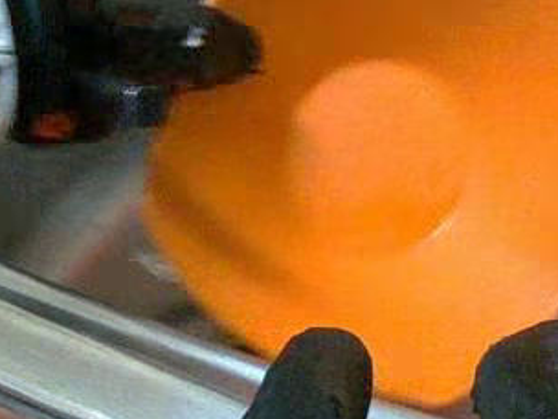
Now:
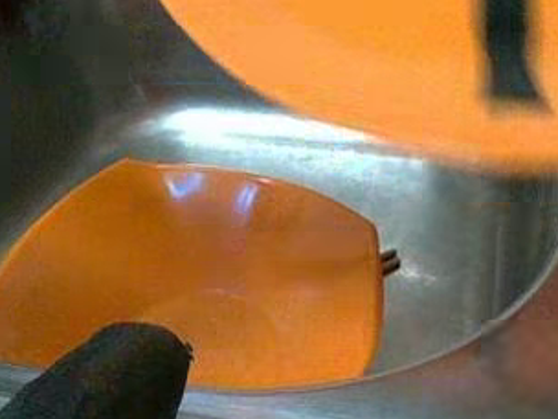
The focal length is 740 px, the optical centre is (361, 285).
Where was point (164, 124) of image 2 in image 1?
hidden
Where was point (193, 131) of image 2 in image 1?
hidden
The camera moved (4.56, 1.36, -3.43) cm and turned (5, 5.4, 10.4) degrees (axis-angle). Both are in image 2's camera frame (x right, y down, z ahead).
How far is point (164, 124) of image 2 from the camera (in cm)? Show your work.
In image 1: hidden, so can't triangulate
Estimated depth ~ 53.2 cm
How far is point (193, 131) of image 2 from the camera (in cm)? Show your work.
In image 1: hidden, so can't triangulate
Estimated depth ~ 53.1 cm
